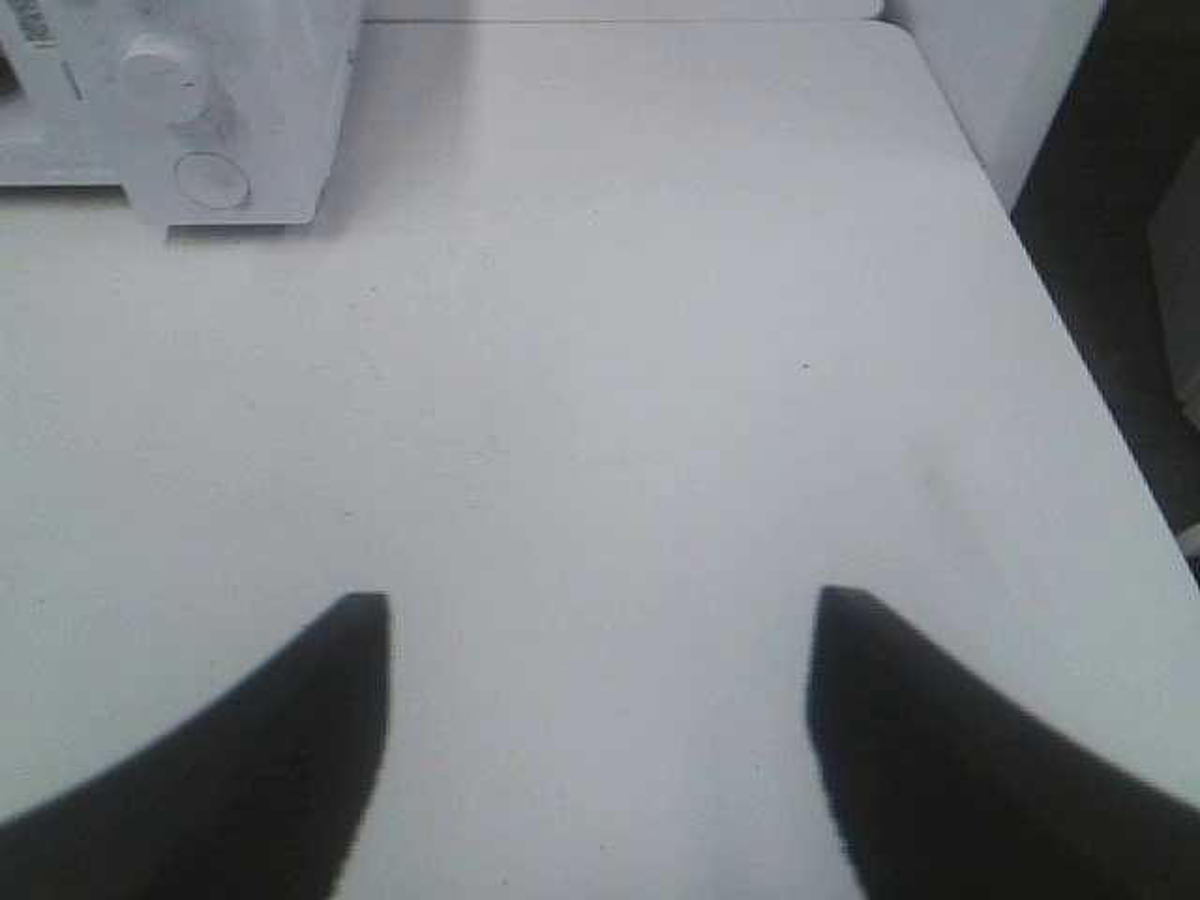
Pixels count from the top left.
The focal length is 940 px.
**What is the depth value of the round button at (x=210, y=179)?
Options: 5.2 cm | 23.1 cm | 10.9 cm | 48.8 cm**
48.8 cm

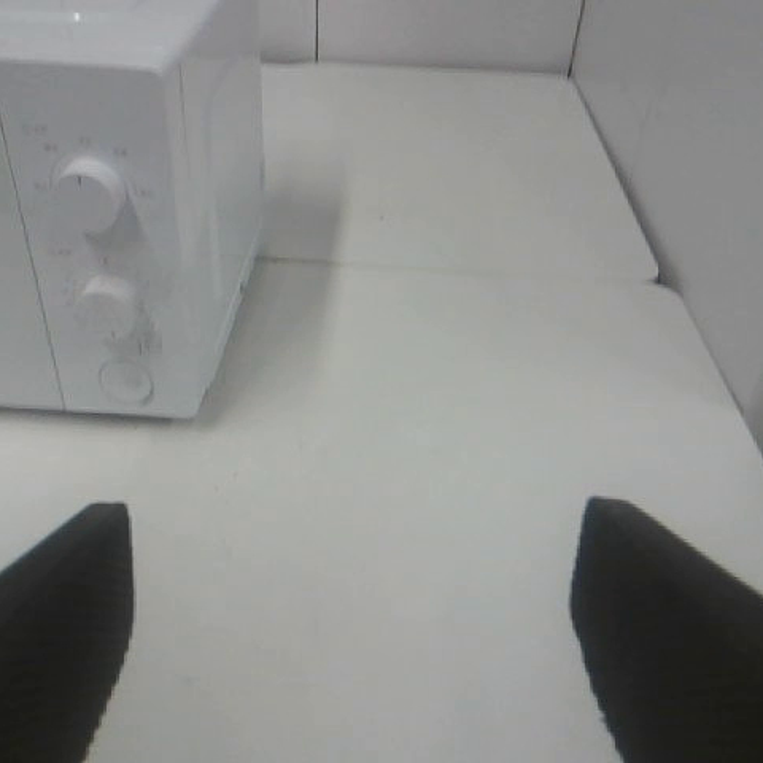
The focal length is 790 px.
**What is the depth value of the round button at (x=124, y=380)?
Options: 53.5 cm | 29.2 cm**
53.5 cm

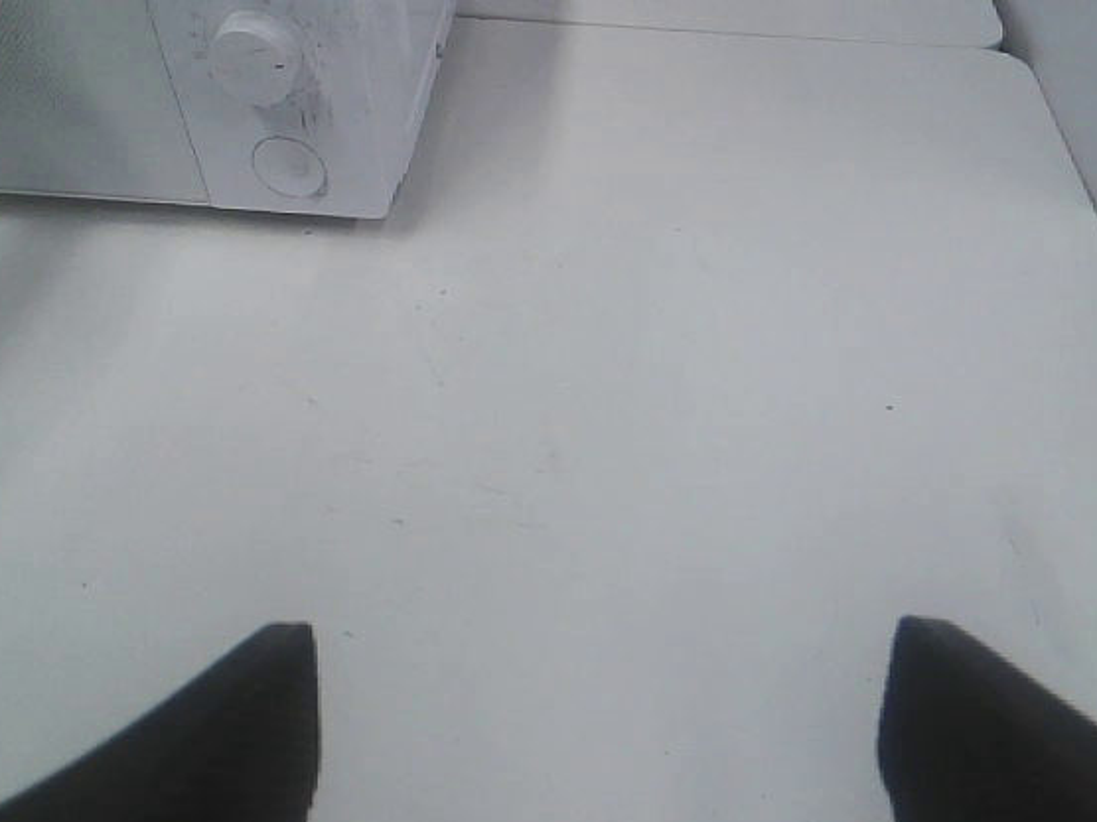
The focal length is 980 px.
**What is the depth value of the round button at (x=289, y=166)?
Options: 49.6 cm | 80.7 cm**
49.6 cm

